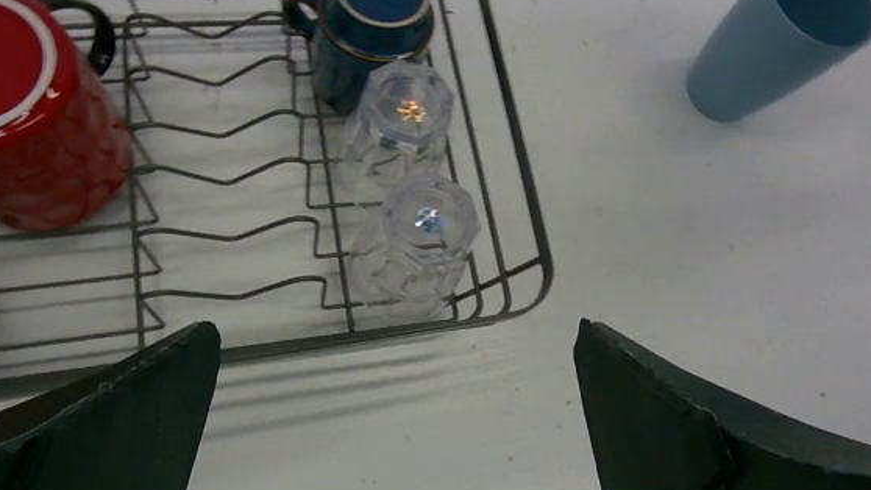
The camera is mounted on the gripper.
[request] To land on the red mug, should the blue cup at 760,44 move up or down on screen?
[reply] Down.
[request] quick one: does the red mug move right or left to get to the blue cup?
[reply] Right.
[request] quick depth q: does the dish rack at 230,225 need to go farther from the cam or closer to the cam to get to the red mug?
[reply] Closer.
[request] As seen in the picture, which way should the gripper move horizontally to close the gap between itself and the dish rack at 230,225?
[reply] Left.
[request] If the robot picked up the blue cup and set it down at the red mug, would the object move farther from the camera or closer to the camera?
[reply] Closer.
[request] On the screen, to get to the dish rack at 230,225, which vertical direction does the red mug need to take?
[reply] Down.
